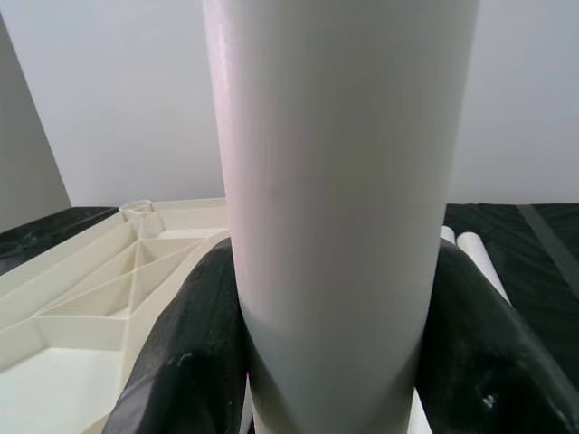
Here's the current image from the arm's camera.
How far away does the spot at column 286, row 395 sit from the point where this was shot? Give it in cm. Round it.

6

what is distance of the spot at column 360, row 264 to the camera
Give it in cm. Round it.

5

Estimate the true distance between the spot at column 261, row 396 and the spot at column 300, row 381. Give it in cm. Round it.

1

Find the depth of the spot at column 200, row 293. Give it in cm. Round it.

6

How much is the distance from the spot at column 200, row 293 to the spot at column 307, row 161? Give it in cm. Round it.

3

is the camera less than 9.7 centimeters away from the spot at column 198, row 281

yes

what is distance of the spot at column 261, row 396 to the camera
Give it in cm. Round it.

7

Depth estimate for the spot at column 300, row 381, please. Give it in cm. Round it.

6

